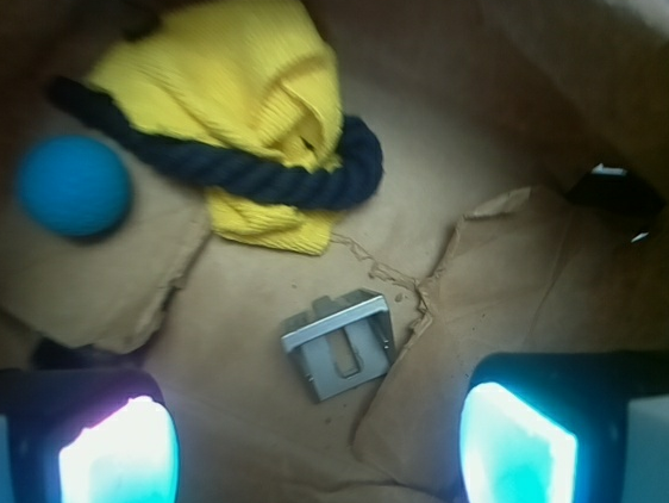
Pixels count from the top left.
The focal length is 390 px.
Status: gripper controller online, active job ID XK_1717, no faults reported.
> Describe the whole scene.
A gripper with two brightly glowing fingertips looks down on a brown, paper- or cardboard-like surface with torn pieces. A blue ball sits at the left, near a yellow ribbed cloth with a thick dark rope across it. A grey, metallic-looking bracket with a slot lies near the middle.
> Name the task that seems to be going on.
Picking items from a box
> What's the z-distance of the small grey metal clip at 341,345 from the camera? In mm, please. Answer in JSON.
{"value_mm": 157}
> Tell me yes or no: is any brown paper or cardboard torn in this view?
Yes, some of the brown material has ragged, torn edges.
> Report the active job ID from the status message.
XK_1717
